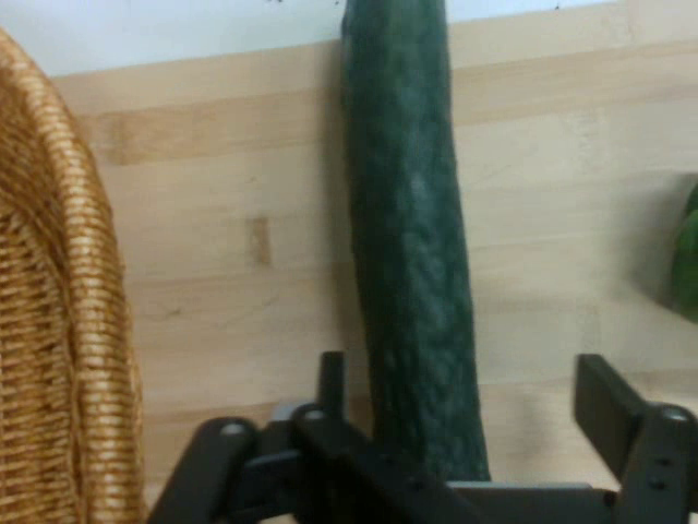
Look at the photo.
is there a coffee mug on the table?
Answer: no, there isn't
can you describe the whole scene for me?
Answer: a black gripper is reaching over a pale wooden surface where a long, bumpy dark green cucumber is lying. there's a woven brown basket on the left, and part of another green item is just visible at the right edge.
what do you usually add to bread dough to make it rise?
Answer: yeast
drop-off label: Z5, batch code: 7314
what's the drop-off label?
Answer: the drop-off label is Z5.
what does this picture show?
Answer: a long dark green cucumber lying on a light wooden surface, with a wicker basket beside it and a black gripper at the bottom.
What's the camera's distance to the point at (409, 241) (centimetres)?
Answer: 20.7 cm.
